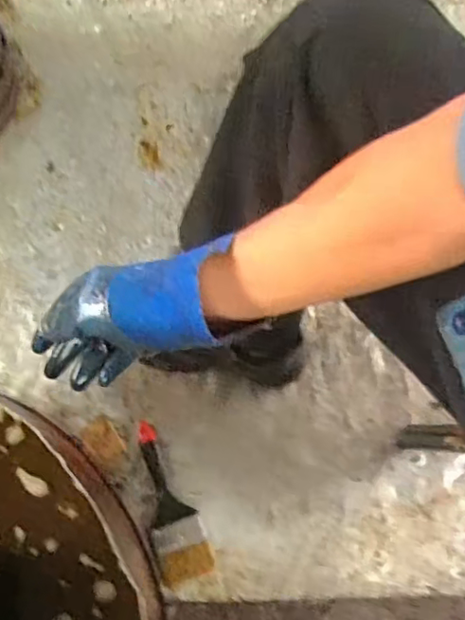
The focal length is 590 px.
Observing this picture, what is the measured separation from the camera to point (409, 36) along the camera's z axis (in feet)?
1.508

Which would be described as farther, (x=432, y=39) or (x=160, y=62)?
(x=160, y=62)

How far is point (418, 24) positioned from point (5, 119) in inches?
30.41

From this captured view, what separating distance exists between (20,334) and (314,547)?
51.1 centimetres

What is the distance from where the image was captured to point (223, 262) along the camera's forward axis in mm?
430

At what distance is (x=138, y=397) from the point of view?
834 millimetres

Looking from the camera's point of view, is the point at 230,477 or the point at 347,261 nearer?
the point at 347,261

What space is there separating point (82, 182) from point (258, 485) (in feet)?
1.873

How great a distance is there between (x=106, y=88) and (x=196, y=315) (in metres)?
0.788

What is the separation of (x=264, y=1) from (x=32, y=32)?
43.4 cm

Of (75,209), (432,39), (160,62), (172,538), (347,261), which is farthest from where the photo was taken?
(160,62)

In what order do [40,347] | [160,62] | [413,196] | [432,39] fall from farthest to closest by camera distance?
[160,62]
[40,347]
[432,39]
[413,196]

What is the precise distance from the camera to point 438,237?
0.368 m

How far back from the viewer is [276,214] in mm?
414

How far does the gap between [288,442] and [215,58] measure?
2.290ft

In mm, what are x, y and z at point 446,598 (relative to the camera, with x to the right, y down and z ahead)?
(278, 377, 801)

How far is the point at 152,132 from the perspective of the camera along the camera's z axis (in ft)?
3.408

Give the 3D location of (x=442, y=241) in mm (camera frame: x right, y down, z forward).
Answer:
(127, -42, 369)

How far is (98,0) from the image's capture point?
1050mm

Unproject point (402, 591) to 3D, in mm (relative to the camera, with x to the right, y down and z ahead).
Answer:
(217, 364, 790)

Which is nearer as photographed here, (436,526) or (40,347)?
(40,347)

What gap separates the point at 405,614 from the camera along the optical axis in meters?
0.799

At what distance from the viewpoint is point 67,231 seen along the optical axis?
943 millimetres
